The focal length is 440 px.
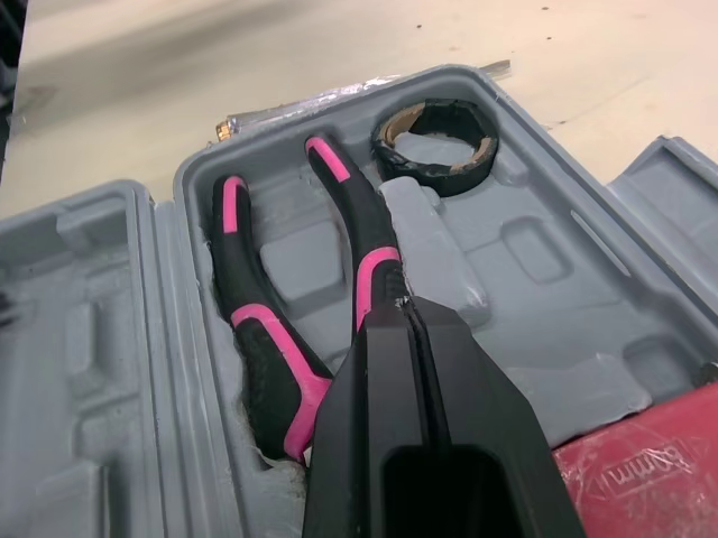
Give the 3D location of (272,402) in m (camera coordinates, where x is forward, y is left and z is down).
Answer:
(0.106, 0.021, 0.031)

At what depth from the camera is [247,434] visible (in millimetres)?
104

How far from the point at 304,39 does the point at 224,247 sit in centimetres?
16.7

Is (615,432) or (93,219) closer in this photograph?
(615,432)

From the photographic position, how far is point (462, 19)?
0.774 ft

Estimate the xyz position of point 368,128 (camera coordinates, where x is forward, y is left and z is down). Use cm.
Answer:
(16.6, -0.3, -5.4)

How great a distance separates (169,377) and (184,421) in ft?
0.045

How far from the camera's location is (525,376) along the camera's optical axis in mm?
103

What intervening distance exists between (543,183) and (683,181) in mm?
37

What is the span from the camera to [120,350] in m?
0.131

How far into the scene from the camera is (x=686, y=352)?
105mm

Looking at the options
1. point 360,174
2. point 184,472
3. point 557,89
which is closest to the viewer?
point 184,472

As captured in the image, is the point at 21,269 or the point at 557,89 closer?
the point at 21,269

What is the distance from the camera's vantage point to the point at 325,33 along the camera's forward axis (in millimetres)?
248

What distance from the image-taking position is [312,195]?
6.29 inches

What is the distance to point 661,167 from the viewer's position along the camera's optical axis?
119mm

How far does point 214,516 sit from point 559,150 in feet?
0.451

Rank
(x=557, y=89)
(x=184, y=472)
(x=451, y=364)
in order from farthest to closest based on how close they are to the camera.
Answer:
(x=557, y=89)
(x=184, y=472)
(x=451, y=364)

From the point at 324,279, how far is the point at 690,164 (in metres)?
0.104

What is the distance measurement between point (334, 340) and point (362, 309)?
0.022 meters

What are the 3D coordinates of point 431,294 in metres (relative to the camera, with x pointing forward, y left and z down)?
(0.120, -0.019, 0.006)

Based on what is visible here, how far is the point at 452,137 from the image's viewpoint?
0.162 metres

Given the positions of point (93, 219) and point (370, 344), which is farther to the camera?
point (93, 219)
